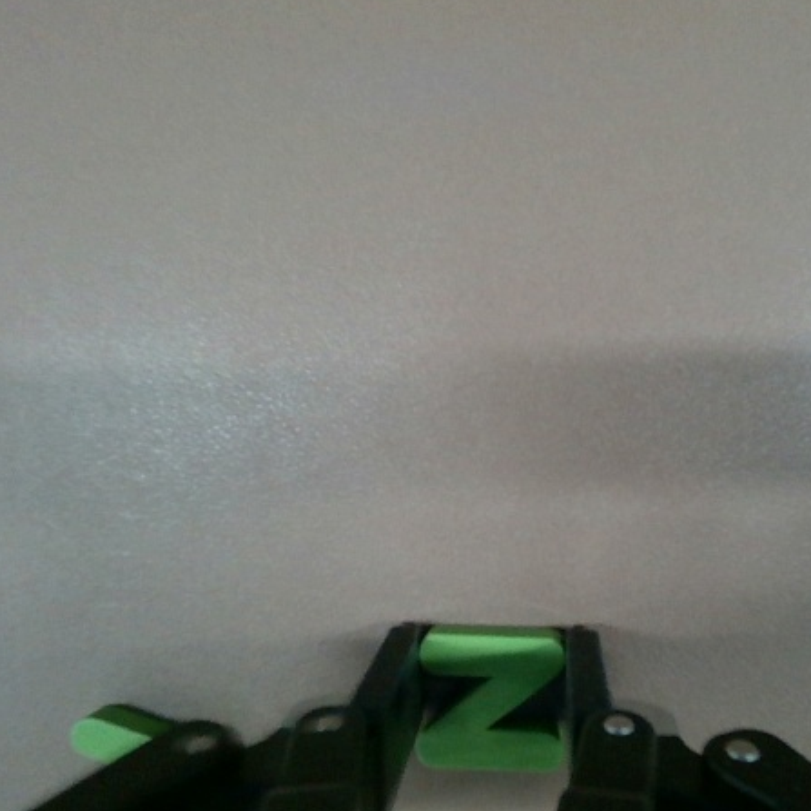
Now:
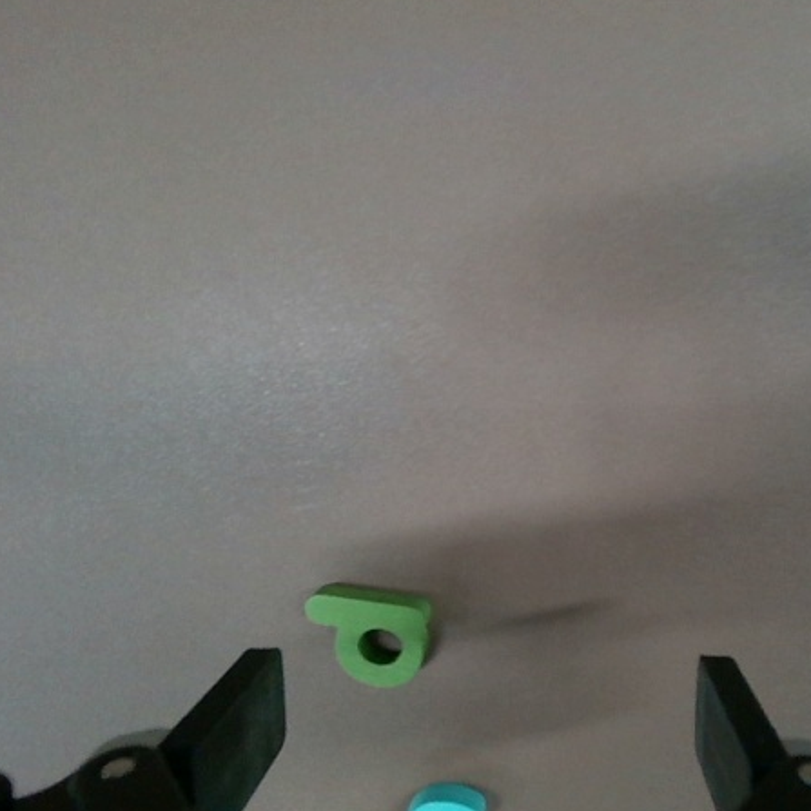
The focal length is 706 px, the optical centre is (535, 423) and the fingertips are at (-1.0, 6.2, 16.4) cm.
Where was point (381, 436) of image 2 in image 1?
[223, 541]
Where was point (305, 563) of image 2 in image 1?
[97, 670]
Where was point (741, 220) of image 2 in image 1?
[673, 392]
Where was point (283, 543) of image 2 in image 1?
[74, 641]
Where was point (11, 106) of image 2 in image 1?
out of view
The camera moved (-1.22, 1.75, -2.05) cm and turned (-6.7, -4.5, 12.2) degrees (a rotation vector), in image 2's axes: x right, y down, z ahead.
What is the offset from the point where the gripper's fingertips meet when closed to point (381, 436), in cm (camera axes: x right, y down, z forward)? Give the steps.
In image 1: (223, 541)
Lens distortion: small
With the camera's turn undone = (223, 541) rotated by (6.7, 4.5, -12.2) degrees = (313, 510)
Parallax in y = 510 - 436 = 74 px
Pixels from centre = 510 - 423 = 87 px
Depth = (focal length * move down - pixels from centre * move ahead) / parallax = (706 * 1.75 - 87 * (-2.05)) / 74 = (1235.5 - (-178.35)) / 74 = 1413.85 / 74 = 19.1 cm
Right of the camera = (x - centre x) * depth / focal length = (381 - 535) * 19.1 / 706 = -4.2 cm
Down from the camera = (y - centre y) * depth / focal length = (436 - 423) * 19.1 / 706 = 0.4 cm
From the fingertips = (right, down, depth) - fingertips = (-4.2, 0.4, 19.1) - (-1.0, 6.2, 16.4) = (-3.2, -5.8, 2.7) cm
Would the fingertips close on that exact spot? no
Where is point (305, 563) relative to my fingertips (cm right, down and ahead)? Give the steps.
In image 1: (97, 670)
Lens distortion: small
With the camera's turn undone = (97, 670) rotated by (6.7, 4.5, -12.2) degrees = (233, 647)
Parallax in y = 647 - 563 = 84 px
Pixels from centre = 647 - 423 = 224 px
Depth = (focal length * move down - pixels from centre * move ahead) / parallax = (706 * 1.75 - 224 * (-2.05)) / 84 = (1235.5 - (-459.2)) / 84 = 1694.7 / 84 = 20.2 cm
Right of the camera = (x - centre x) * depth / focal length = (305 - 535) * 20.2 / 706 = -6.6 cm
Down from the camera = (y - centre y) * depth / focal length = (563 - 423) * 20.2 / 706 = 4.0 cm
From the fingertips = (right, down, depth) - fingertips = (-6.6, 4.0, 20.2) - (-1.0, 6.2, 16.4) = (-5.6, -2.2, 3.8) cm
Would the fingertips close on that exact spot? no
